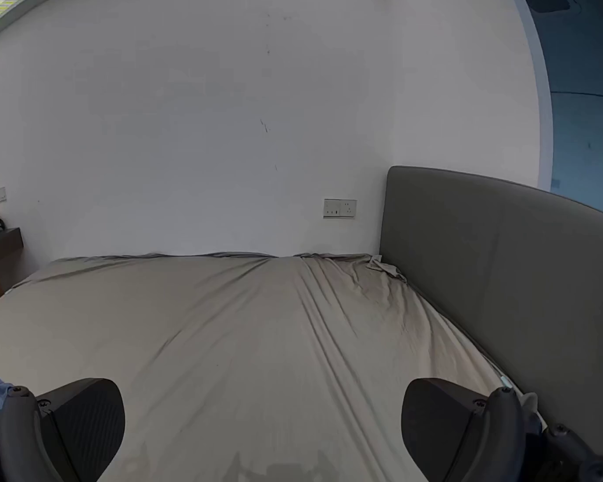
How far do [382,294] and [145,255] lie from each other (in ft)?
2.431

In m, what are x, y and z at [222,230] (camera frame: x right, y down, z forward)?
(-0.242, -0.036, 0.742)

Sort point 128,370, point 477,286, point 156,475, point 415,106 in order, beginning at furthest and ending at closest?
1. point 415,106
2. point 477,286
3. point 128,370
4. point 156,475

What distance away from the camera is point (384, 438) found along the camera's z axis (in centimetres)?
27.0

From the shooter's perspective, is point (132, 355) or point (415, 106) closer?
point (132, 355)

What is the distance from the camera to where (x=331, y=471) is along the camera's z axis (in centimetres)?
22.7

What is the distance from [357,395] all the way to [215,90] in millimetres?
766

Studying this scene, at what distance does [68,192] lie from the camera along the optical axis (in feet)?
1.883

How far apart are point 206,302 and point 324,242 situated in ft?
1.419

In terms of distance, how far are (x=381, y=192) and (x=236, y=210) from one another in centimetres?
46.2

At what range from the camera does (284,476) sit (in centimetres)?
21.8

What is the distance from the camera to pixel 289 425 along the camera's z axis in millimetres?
289

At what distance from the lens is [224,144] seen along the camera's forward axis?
645mm

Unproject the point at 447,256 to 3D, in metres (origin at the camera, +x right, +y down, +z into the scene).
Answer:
(0.355, 0.029, 0.543)

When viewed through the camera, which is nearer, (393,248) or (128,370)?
(128,370)

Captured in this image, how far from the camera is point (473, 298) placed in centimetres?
46.6

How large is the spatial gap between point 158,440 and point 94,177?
0.758 metres

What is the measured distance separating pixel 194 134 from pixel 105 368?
0.616 metres

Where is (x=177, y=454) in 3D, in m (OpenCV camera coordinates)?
(-0.155, 0.284, 0.219)

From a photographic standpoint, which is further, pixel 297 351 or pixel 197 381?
pixel 297 351

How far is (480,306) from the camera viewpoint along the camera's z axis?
0.446m

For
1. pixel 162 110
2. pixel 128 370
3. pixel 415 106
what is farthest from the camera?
pixel 415 106

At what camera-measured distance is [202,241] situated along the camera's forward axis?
74.3cm
